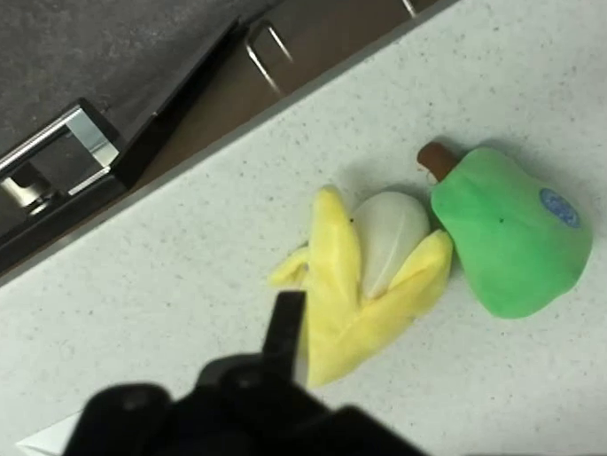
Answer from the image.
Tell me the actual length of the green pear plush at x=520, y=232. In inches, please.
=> Around 3in.
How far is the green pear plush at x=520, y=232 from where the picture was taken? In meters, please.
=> Around 0.30m.
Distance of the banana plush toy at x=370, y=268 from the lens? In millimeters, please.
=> Around 322mm.
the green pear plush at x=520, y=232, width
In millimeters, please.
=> Around 55mm.
